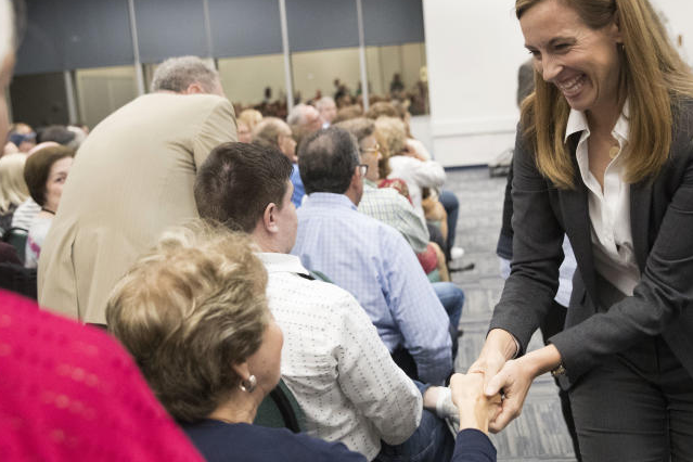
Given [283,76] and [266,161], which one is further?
[283,76]

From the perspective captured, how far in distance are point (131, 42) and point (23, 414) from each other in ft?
47.1

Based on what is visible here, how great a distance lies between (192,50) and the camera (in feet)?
46.6

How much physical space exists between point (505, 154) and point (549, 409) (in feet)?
29.0

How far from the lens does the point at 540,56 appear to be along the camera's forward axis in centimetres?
172

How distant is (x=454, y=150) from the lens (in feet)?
45.6

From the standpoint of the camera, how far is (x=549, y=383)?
4574mm

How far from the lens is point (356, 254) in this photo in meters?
2.99

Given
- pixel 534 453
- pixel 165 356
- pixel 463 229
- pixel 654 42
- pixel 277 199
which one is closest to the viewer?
pixel 165 356

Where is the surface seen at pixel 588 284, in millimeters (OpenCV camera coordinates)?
(485, 109, 1900)

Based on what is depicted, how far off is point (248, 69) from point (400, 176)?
9.07 metres

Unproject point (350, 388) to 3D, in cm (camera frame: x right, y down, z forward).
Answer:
(1, 36, 211)

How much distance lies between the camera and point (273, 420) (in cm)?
181

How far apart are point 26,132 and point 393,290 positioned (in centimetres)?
738

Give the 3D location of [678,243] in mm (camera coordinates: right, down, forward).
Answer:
(591, 23, 1699)

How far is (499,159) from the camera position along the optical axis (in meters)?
12.7

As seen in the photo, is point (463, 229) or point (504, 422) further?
point (463, 229)

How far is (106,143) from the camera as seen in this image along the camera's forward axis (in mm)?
2647

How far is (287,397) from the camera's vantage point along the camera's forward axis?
71.0 inches

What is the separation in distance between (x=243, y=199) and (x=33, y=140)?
686cm

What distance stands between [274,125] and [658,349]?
4.01m

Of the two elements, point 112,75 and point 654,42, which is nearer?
point 654,42

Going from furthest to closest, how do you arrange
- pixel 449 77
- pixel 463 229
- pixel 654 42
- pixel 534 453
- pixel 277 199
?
pixel 449 77
pixel 463 229
pixel 534 453
pixel 277 199
pixel 654 42
